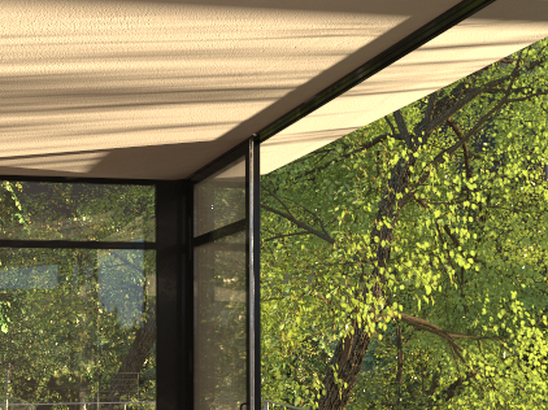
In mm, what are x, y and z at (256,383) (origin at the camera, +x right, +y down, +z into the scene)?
(-101, 1015, 6467)

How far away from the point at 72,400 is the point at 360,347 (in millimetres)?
4575

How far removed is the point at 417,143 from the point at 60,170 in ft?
25.9

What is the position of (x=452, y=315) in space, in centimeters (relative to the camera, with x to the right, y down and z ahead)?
(227, 141, 1454)

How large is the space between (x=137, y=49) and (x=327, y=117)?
2.59 meters

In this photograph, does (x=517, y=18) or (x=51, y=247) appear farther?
(x=51, y=247)

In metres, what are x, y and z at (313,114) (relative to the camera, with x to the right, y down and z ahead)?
(0.21, -0.47, 6.03)

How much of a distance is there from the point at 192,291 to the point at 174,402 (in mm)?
847

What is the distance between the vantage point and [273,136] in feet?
22.0

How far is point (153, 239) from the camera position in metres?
8.23

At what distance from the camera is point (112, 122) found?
5.20m

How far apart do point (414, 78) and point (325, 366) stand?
1382 inches

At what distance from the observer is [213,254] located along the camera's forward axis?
7.38 m

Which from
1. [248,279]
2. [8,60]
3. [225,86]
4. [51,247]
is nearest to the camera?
[8,60]

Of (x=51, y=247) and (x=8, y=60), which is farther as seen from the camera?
(x=51, y=247)

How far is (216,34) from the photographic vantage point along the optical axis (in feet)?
12.2

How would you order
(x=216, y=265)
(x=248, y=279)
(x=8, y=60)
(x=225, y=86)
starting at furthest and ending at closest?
(x=216, y=265)
(x=248, y=279)
(x=225, y=86)
(x=8, y=60)

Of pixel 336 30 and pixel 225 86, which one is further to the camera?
pixel 225 86

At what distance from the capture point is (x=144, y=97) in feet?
15.4

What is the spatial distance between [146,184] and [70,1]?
17.2ft

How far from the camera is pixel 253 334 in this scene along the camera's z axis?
6415mm

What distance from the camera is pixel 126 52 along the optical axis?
3.78 m

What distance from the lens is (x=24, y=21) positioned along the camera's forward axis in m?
3.18
